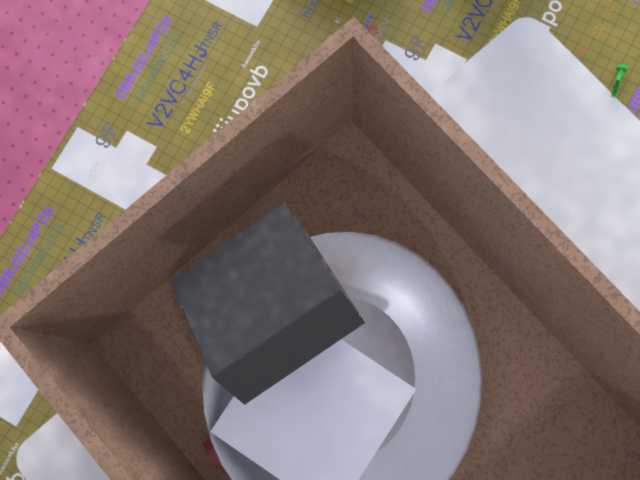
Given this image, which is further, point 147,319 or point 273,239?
point 147,319

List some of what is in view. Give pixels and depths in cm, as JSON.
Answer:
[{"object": "tile", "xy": [318, 417], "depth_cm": 54.8}]

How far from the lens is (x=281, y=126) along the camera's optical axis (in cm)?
57.0

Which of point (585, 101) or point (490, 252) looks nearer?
point (490, 252)

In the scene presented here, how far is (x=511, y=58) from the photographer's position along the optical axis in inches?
27.61

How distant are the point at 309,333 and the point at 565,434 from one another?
264mm

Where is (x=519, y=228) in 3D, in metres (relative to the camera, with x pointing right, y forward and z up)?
(0.129, 0.531, 0.007)

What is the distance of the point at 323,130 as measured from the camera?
0.654 meters

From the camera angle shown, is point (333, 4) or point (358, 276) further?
point (333, 4)

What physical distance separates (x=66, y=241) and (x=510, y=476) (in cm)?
40.5

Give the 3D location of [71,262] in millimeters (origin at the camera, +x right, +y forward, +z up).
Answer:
(-153, 507, -14)

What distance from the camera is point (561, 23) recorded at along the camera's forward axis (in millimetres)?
706

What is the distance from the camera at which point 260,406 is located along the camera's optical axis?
55.0 centimetres

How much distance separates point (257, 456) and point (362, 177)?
0.823 feet

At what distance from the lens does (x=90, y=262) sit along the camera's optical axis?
0.512m

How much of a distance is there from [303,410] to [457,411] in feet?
0.455

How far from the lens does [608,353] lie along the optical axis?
567 millimetres

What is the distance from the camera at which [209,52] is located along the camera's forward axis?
28.02 inches
